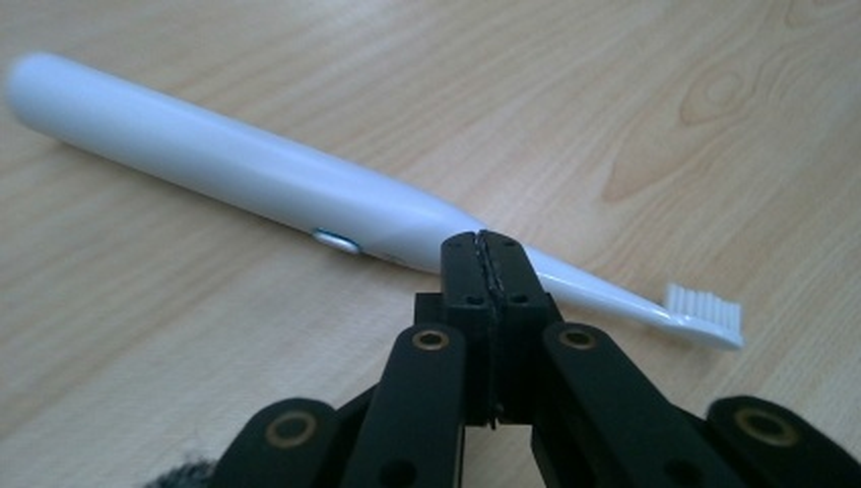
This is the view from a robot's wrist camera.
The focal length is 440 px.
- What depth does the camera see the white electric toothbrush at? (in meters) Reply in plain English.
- Maybe 0.128 meters.
